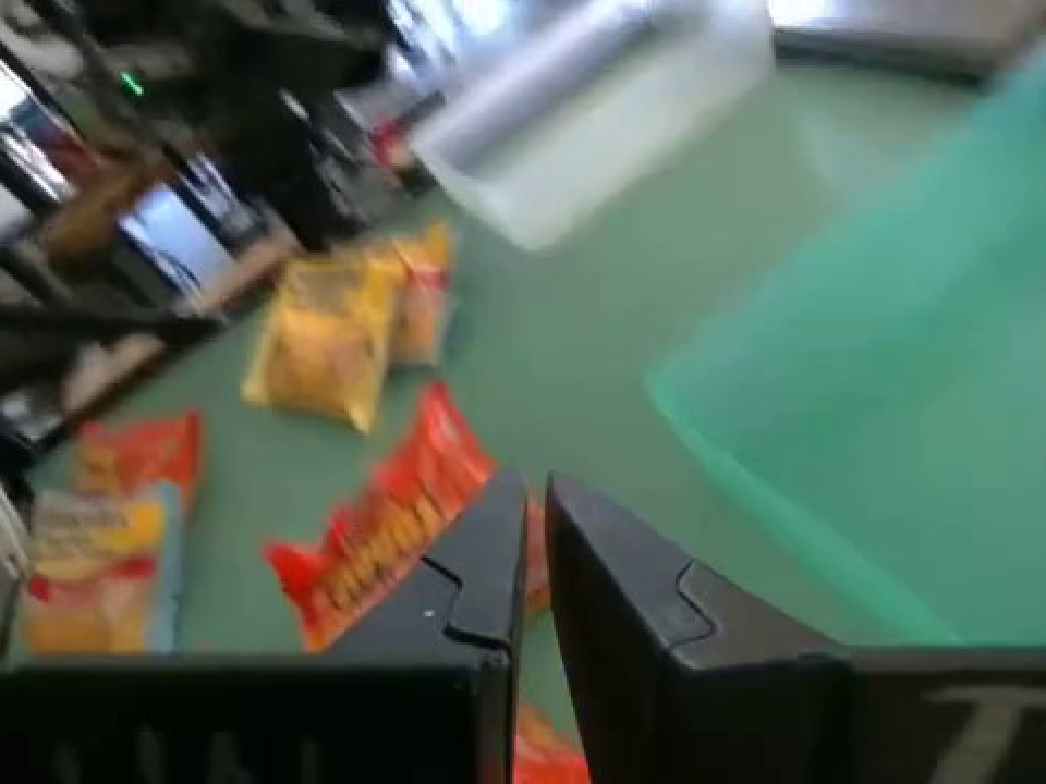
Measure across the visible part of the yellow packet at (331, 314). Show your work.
Physical span ≈ 11.4 cm
Opposite edges: (306, 410), (346, 260)
Span in pixels = √((346 − 306)² + (410 − 260)²) = 155 px
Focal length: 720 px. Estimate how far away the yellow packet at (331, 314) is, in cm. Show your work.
Depth = focal length × physical span ÷ span in pixels = 720 × 11.4 ÷ 155 = 53.0 cm
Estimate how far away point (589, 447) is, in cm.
36.0
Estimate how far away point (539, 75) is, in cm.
64.2
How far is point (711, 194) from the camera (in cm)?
46.8
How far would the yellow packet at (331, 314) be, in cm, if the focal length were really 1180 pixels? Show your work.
Depth = focal length × physical span ÷ span in pixels = 1180 × 11.4 ÷ 155 = 86.8 cm
